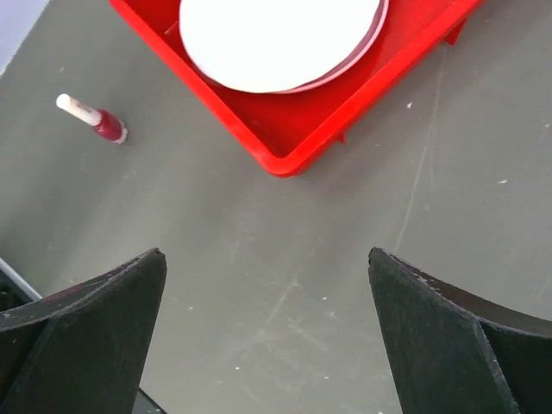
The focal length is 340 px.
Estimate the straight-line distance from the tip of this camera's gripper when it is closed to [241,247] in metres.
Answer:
0.21

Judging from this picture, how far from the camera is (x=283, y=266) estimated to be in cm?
34.3

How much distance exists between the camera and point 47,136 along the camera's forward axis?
0.44 m

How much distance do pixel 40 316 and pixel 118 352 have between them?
3.4 cm

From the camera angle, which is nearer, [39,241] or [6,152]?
[39,241]

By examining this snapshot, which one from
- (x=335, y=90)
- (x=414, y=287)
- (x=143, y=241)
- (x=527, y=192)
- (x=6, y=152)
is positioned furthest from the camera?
(x=6, y=152)

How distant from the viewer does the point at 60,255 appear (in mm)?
408

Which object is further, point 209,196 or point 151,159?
point 151,159

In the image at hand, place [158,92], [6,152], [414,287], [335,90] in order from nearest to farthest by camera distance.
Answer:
1. [414,287]
2. [335,90]
3. [158,92]
4. [6,152]

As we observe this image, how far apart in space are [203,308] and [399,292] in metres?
0.28

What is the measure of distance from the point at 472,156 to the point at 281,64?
203 mm

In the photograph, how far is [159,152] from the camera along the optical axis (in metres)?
0.40

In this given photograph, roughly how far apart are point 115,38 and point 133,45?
3.3cm

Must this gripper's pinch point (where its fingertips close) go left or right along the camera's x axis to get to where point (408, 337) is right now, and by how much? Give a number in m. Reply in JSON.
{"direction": "right", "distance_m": 0.046}

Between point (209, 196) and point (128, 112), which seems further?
point (128, 112)

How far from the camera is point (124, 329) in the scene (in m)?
0.11

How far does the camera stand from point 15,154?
1.478ft

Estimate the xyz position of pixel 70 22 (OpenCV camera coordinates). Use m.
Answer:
(-0.286, -0.260, 0.464)

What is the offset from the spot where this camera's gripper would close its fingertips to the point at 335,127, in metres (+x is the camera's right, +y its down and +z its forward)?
(0.051, -0.087, 0.123)

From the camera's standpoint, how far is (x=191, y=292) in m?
0.36

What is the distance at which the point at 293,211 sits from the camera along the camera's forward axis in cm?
35.0

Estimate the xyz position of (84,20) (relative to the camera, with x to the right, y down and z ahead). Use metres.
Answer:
(-0.264, -0.261, 0.459)

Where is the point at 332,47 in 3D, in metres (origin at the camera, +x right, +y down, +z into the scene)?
(0.053, -0.154, 0.318)

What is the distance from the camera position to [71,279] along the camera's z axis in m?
0.40

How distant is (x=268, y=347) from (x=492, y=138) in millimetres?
295

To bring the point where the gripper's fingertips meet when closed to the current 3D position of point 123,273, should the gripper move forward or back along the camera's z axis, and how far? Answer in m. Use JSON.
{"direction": "back", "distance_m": 0.039}

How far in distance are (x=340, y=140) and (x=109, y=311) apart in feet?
0.94
